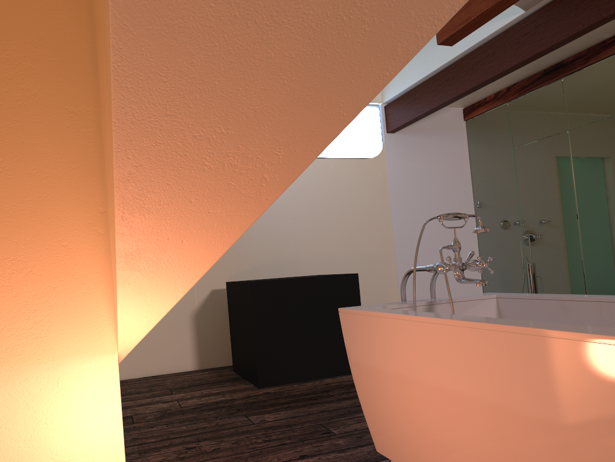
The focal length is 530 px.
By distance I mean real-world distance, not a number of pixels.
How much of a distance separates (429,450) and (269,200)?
1053 mm

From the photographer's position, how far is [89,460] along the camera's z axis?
168cm

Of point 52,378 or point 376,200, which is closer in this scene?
point 52,378

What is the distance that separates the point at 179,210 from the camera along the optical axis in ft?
3.78

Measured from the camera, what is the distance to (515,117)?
5321 millimetres

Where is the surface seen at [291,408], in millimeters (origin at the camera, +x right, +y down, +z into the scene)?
(-96, 943, 3225)

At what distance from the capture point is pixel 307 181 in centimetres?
526

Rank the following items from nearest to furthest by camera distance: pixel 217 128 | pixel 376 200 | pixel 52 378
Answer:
pixel 217 128 < pixel 52 378 < pixel 376 200

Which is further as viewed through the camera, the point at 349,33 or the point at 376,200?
the point at 376,200

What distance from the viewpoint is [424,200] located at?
5730 mm

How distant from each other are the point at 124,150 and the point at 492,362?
103 cm

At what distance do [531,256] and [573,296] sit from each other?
3.42m

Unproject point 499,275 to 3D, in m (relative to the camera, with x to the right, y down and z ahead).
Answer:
(2.04, 0.25, 5.64)

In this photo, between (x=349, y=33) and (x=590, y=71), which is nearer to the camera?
(x=349, y=33)

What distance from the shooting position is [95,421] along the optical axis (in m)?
1.68

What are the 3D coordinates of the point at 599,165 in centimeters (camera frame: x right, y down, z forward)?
(244, -73, 445)

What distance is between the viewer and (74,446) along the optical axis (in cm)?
166

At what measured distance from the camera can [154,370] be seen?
4.64 m

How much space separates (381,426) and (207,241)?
1.15 m

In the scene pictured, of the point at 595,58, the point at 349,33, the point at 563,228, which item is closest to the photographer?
the point at 349,33

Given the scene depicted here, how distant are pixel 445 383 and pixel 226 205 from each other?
87cm

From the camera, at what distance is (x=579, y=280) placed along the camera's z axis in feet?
15.5

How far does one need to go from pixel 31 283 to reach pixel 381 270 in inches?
164
